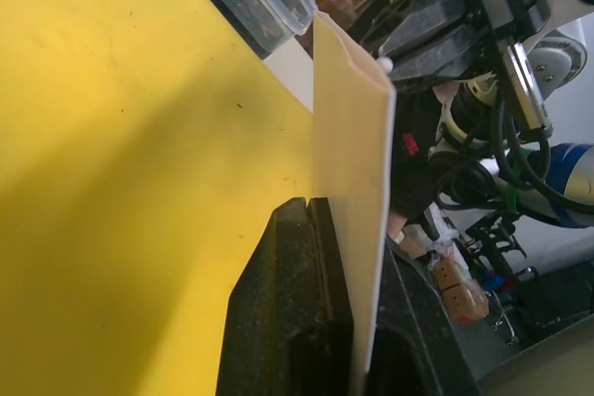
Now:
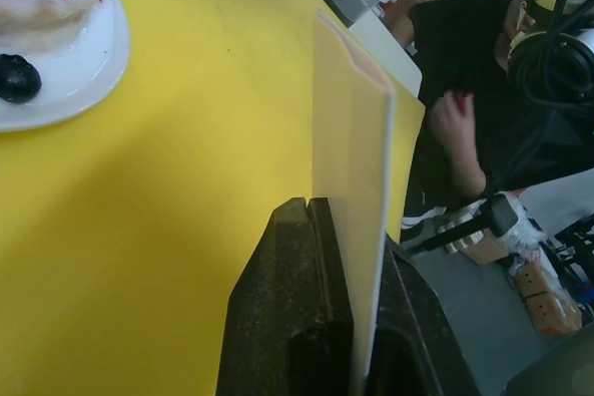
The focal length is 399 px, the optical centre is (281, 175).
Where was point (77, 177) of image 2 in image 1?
out of view
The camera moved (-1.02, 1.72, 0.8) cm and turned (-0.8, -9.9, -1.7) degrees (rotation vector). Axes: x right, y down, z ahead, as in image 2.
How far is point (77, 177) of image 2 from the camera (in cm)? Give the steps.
Match in image 1: out of view, so can't triangulate
Depth by eye ≈ 13.1 cm
